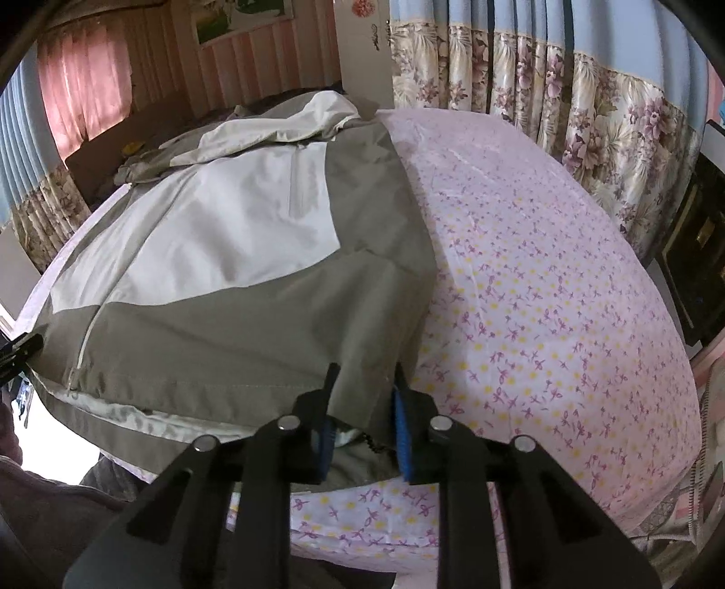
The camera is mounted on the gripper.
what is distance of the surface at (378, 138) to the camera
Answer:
~30.0 centimeters
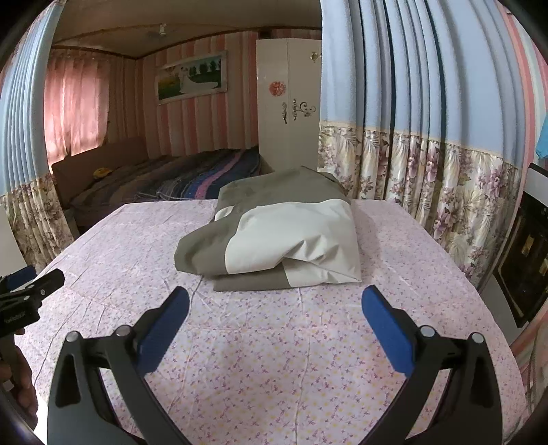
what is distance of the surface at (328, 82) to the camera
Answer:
~55.2 centimeters
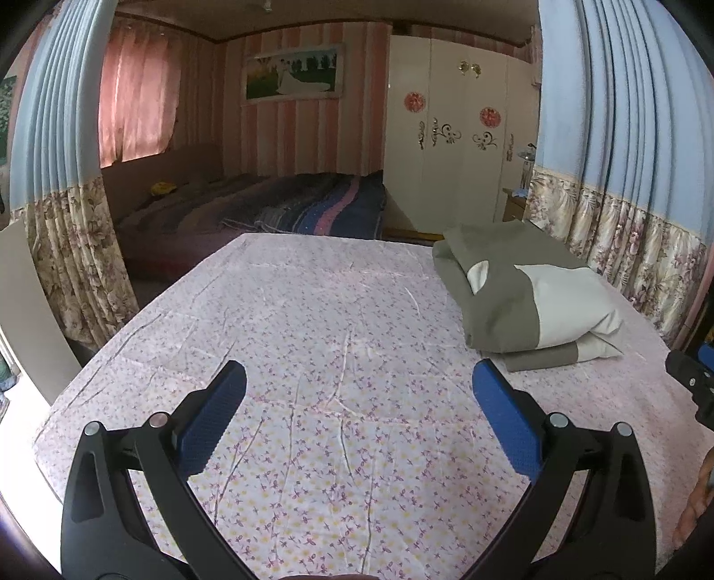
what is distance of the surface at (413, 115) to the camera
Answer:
~229.5 centimeters
